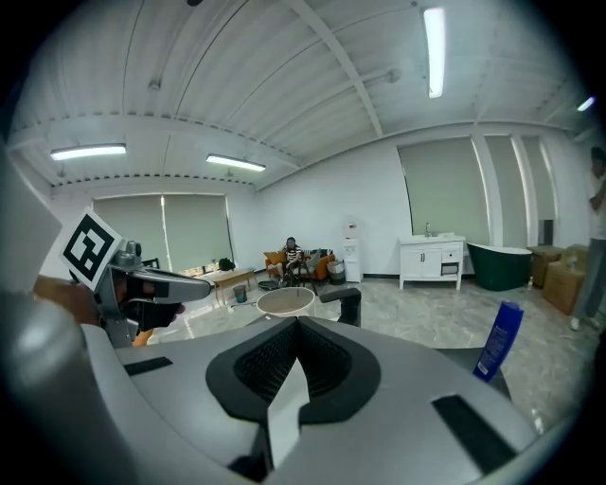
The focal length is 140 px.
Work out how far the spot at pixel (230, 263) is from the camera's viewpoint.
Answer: 355.8 centimeters.
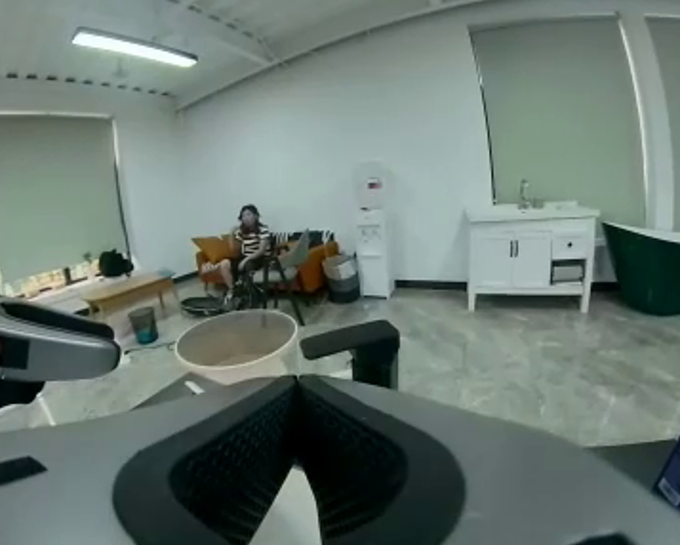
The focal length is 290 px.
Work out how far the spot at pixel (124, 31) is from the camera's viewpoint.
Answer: 155.2 centimeters.
